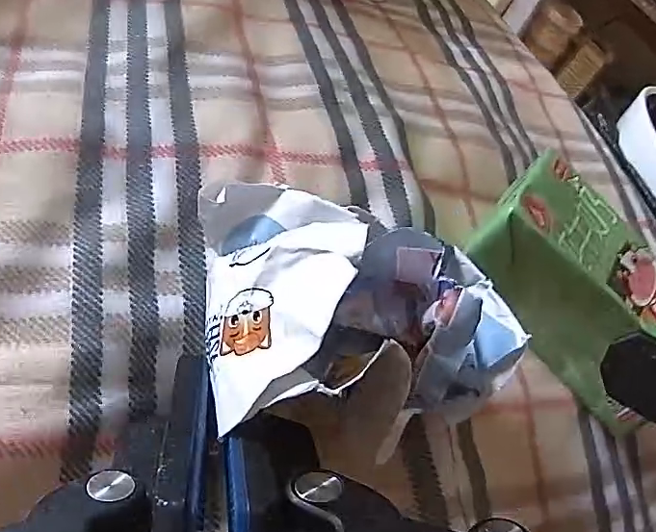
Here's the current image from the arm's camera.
Question: For this image, is the point at x=243, y=428 less than 4 centimeters away from the camera? Return a boolean.
Answer: False

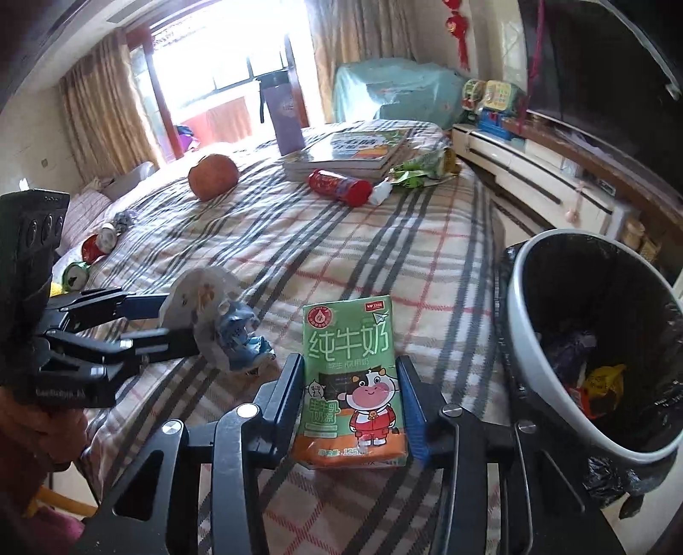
Question: For this image, is the point at x=433, y=198 less than 49 centimeters away from the camera? Return a boolean.
Answer: True

